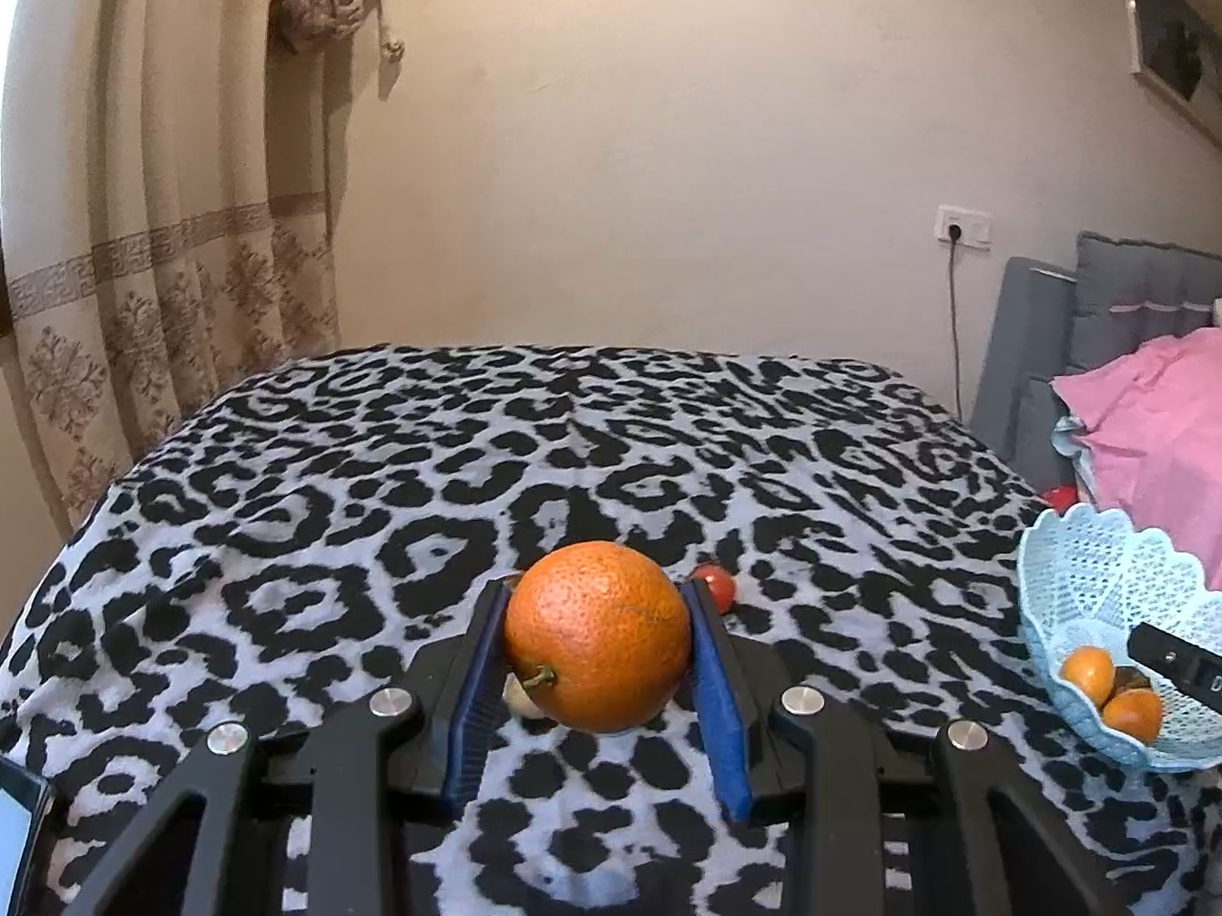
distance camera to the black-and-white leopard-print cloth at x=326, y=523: 12.6 in
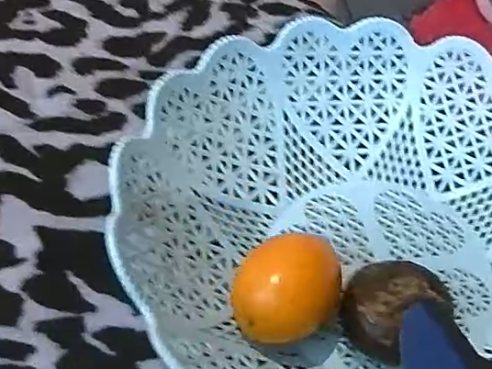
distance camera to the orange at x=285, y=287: 7.1 in
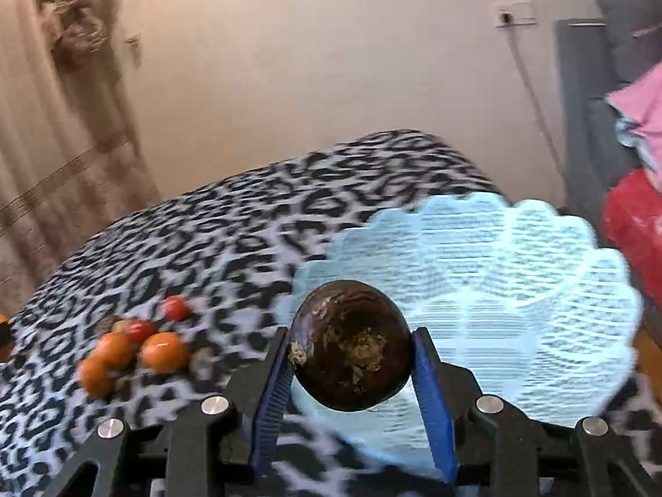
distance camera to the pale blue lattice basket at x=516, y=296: 9.7 in
